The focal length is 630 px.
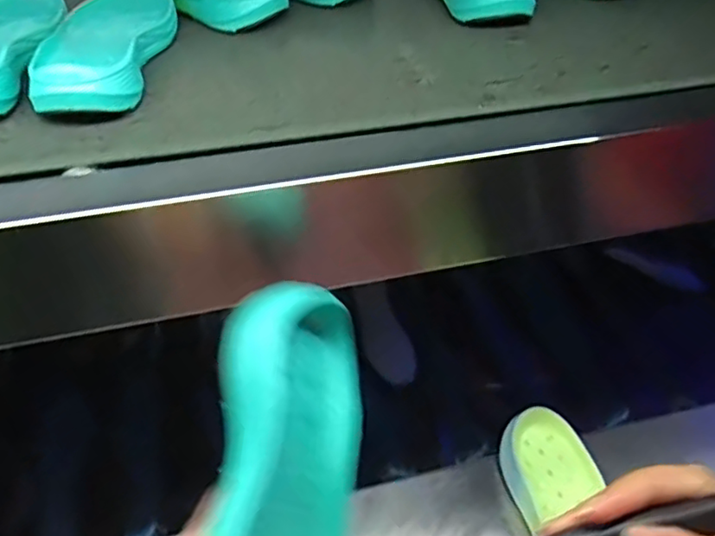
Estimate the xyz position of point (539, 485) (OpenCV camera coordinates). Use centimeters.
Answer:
(18.9, 22.6, 67.0)

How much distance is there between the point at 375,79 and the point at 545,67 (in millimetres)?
141

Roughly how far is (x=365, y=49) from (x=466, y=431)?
22.46 inches

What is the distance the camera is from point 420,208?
886mm

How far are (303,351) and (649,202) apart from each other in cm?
71.8

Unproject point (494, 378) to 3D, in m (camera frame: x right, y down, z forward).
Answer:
(0.198, 0.159, 0.924)

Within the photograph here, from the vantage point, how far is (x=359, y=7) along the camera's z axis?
62.5 cm

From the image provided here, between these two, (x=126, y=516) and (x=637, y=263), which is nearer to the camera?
(x=126, y=516)

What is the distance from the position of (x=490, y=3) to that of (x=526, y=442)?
455mm

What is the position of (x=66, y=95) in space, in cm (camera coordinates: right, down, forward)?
(-19.1, -11.3, 40.2)

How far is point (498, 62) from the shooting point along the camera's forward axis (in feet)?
1.665

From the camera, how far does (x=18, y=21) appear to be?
0.515 m

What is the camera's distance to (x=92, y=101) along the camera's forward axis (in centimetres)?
40.4

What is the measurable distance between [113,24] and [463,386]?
0.661 metres

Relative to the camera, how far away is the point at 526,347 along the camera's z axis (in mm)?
952

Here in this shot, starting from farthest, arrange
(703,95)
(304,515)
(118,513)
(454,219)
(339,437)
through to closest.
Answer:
(454,219), (118,513), (703,95), (339,437), (304,515)

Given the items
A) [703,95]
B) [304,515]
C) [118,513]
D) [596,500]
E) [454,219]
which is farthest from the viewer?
[454,219]

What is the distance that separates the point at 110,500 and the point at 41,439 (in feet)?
0.367

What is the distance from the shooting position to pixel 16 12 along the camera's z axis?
525 mm

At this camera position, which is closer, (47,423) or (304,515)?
(304,515)

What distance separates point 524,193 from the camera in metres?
0.844

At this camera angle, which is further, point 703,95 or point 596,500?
point 703,95

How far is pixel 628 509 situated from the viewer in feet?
0.967
